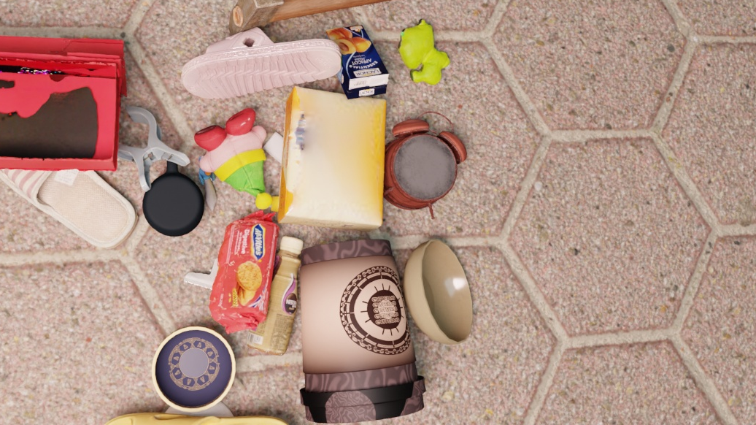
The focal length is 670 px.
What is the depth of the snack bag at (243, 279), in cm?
93.4
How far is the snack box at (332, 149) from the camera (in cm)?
98.1
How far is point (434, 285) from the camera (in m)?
0.95
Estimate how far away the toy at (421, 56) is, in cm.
106.4
